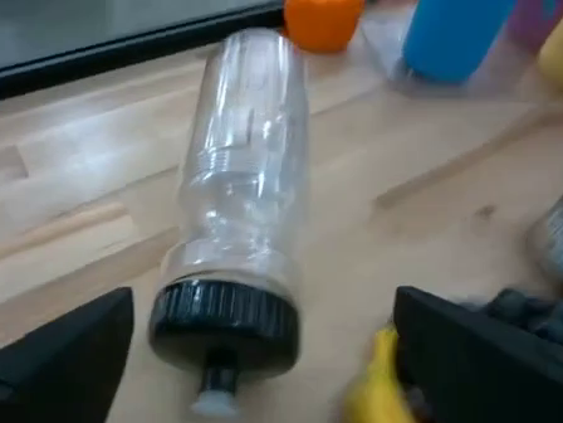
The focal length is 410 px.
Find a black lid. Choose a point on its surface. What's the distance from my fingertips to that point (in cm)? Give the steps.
Where the fingertips would meet: at (267, 302), depth ≈ 11.0 cm
Black lid: at (224, 325), depth ≈ 13.8 cm
Ahead = object depth − fingertip depth = 13.8 − 11.0 = 2.8 cm
Right of the fingertips ≈ -1.2 cm
Down from the fingertips ≈ 1.3 cm
Distance = √(ahead² + right² + down²) = √(2.8² + (-1.2)² + 1.3²) = 3.3 cm
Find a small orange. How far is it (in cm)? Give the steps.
Pixel: (308, 23)
Edges: (285, 26), (356, 26)
Size in the image = 356 − 285 = 71 px
True size ≈ 6.6 cm
Distance from the camera = focal length × true size / size in the image = 410 × 6.6 / 71 = 38.1 cm
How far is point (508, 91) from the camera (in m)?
0.368
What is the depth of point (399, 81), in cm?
36.8
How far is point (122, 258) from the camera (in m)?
0.242
